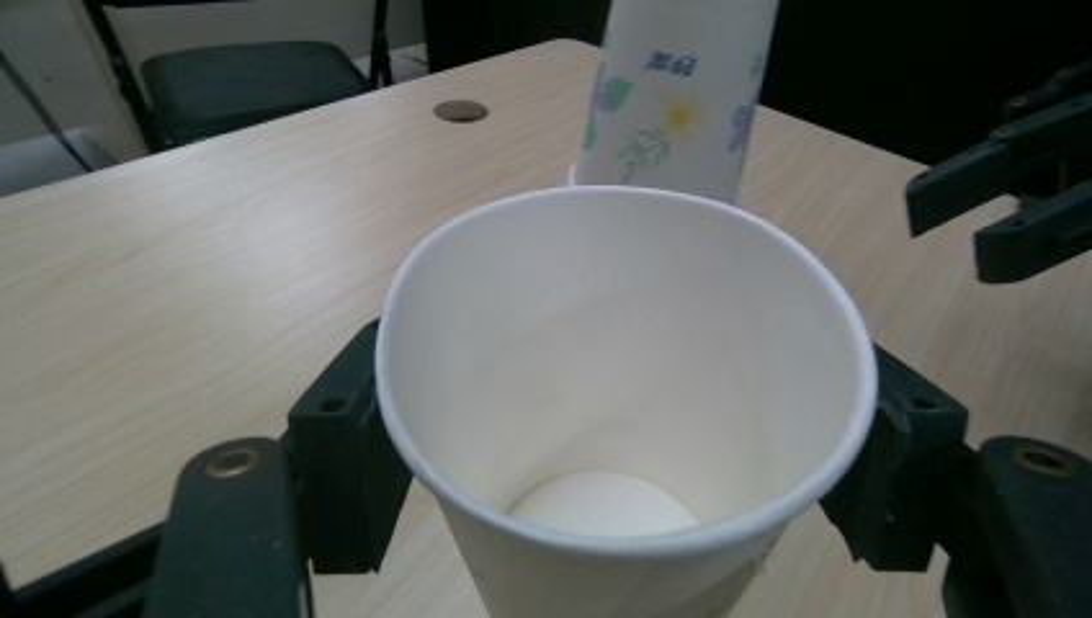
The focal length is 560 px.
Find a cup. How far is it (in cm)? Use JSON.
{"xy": [619, 387], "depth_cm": 11.4}
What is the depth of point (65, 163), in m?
1.17
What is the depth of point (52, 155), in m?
1.19
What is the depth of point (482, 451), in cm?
10.4
